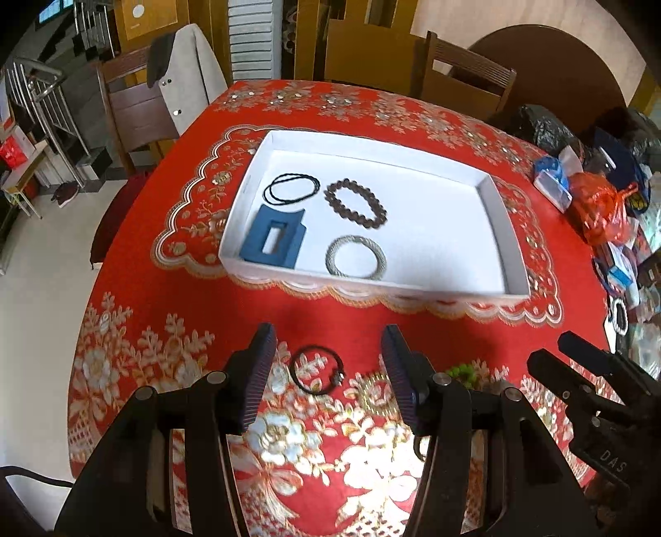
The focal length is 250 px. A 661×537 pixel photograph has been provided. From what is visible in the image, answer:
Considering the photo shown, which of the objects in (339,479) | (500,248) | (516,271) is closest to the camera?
(339,479)

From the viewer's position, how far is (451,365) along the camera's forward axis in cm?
21.8

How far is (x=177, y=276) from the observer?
233mm

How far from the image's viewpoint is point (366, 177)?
1.049ft

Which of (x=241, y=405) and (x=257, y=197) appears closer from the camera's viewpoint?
(x=241, y=405)

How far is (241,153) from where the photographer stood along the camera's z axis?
328 millimetres

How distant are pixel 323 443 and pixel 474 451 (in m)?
0.157

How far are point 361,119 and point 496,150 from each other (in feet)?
1.060

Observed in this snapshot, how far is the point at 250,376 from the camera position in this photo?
81mm

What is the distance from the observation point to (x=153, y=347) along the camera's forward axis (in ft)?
0.645

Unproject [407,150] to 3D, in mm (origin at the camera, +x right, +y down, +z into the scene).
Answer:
(113, -169, 316)

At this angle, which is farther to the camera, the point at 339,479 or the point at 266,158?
the point at 266,158

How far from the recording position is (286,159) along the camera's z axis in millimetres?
322

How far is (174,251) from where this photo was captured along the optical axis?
246mm

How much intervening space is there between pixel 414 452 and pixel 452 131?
1.820 ft

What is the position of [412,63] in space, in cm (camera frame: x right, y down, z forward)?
(31.2, -75.5, 66.1)

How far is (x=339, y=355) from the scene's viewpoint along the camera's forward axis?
0.216 m

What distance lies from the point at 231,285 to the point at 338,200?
0.491 feet

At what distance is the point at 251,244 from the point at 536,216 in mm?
482

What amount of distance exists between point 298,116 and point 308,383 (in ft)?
1.350

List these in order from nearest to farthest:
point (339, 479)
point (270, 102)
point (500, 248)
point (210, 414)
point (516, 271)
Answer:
point (210, 414) < point (339, 479) < point (516, 271) < point (500, 248) < point (270, 102)

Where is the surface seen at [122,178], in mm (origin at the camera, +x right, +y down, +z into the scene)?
(-1482, -665, 1302)

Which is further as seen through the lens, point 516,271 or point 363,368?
point 516,271
